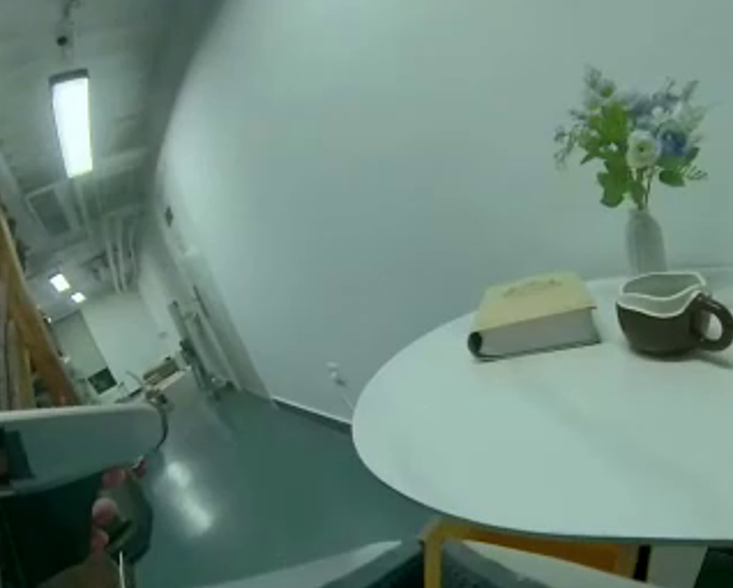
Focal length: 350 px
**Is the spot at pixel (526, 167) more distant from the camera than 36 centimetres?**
yes

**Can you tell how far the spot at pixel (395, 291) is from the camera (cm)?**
about 112.6 centimetres

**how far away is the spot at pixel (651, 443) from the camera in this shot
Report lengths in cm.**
about 18.2 centimetres

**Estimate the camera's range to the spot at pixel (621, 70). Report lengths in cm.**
about 47.6 centimetres

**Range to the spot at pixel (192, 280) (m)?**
about 3.154 metres

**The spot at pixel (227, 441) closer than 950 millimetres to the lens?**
no

